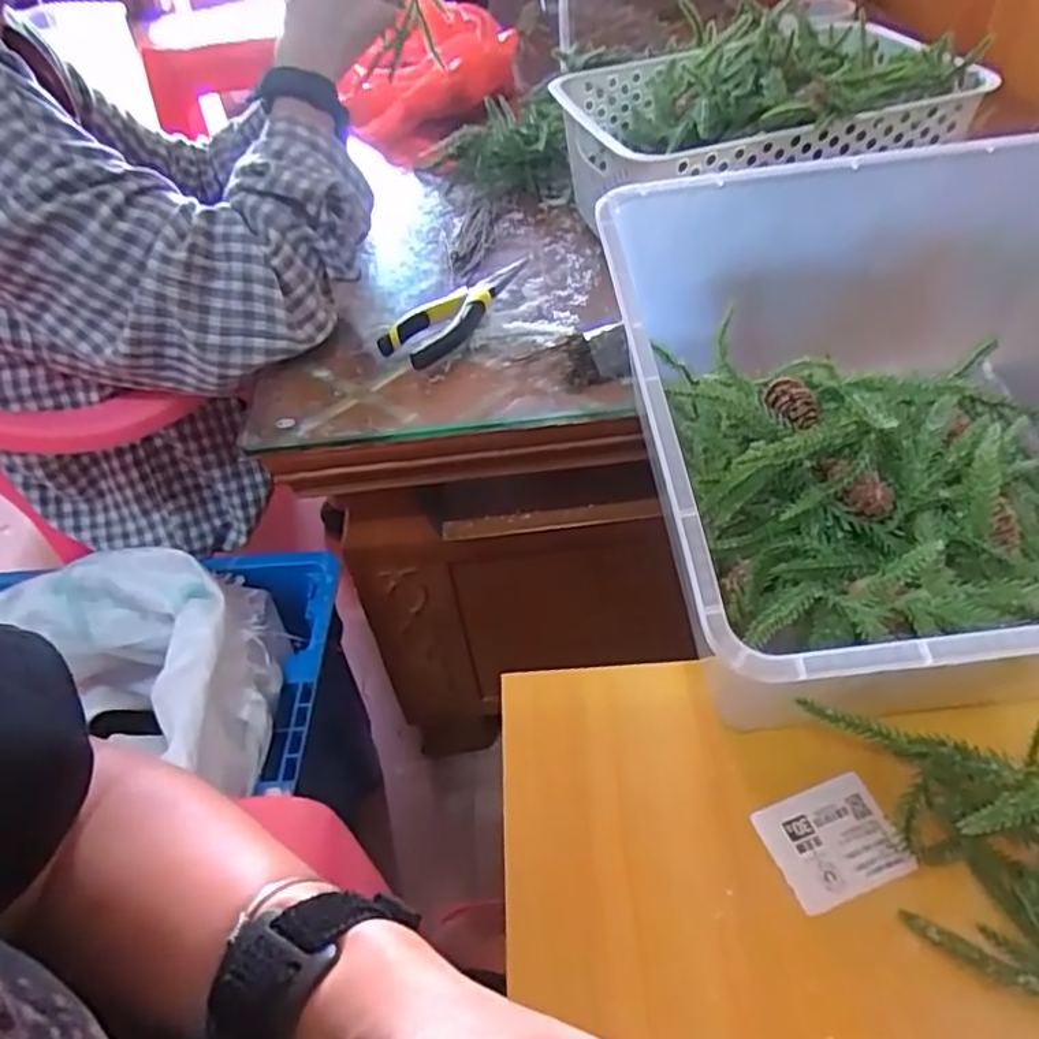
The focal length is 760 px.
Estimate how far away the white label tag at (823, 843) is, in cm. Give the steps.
Edges: (776, 866), (885, 816)
Actual span across the line of sight ~ 5.5 cm
Apparent span = sqrt((885 - 776)**2 + (866 - 816)**2) = 120 px
Depth = focal length * actual span / apparent span = 760 * 5.5 / 120 = 34.8 cm
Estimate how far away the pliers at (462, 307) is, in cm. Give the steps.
Edges: (381, 354), (529, 262)
Actual span across the line of sight ~ 14.5 cm
Apparent span = sqrt((529 - 381)**2 + (354 - 262)**2) = 174 px
Depth = focal length * actual span / apparent span = 760 * 14.5 / 174 = 63.3 cm
